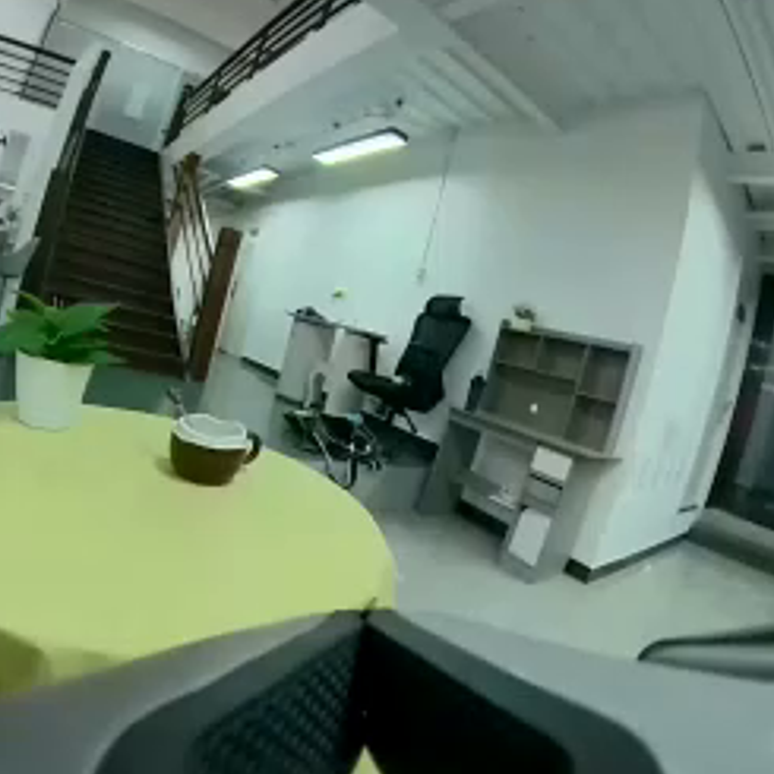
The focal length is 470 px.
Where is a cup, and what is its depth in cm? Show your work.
Pixel: (213, 450)
Edge pixels: (172, 448), (254, 448)
Size in pixels = 254 - 172 = 82 px
Real size ~ 10.1 cm
Depth = focal length * real size / size in pixels = 470 * 10.1 / 82 = 57.9 cm
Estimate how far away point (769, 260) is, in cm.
319.4
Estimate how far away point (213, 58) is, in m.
5.46
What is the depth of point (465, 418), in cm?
267.6
